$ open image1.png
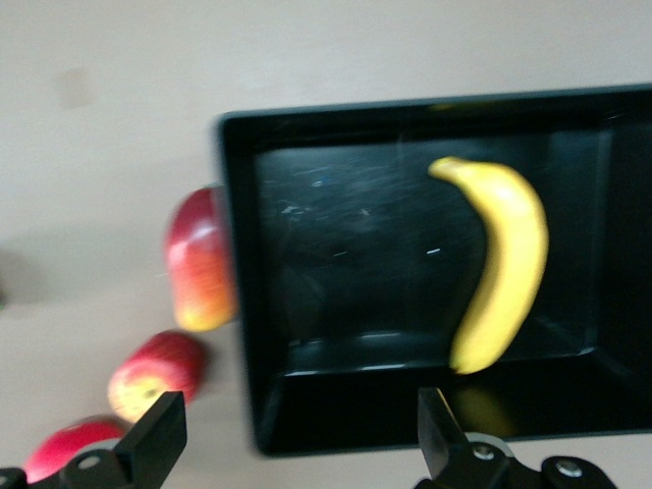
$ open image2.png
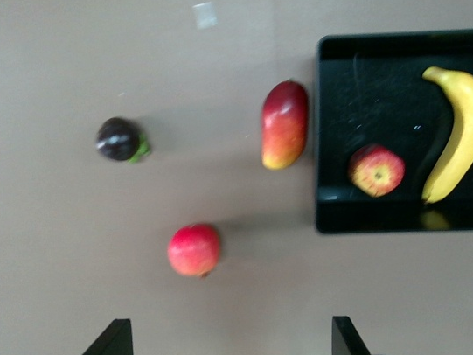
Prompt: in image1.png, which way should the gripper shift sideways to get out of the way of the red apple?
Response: Right

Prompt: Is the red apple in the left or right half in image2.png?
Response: Right

